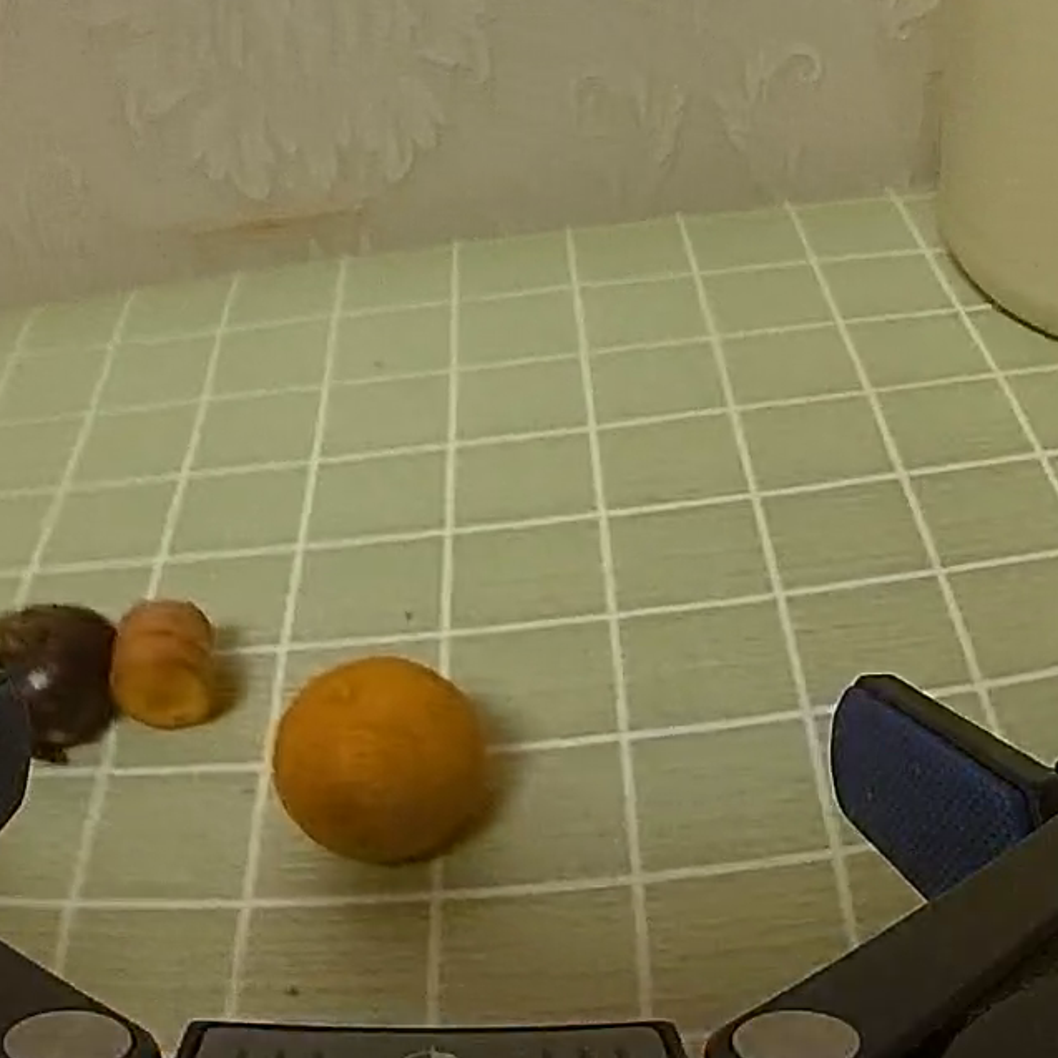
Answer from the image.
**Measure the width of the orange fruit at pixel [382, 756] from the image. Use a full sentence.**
The orange fruit at pixel [382, 756] measures 1.6 inches across.

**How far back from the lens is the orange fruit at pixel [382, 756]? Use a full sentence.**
Relative to the camera, the orange fruit at pixel [382, 756] sits at a depth of 8.4 inches.

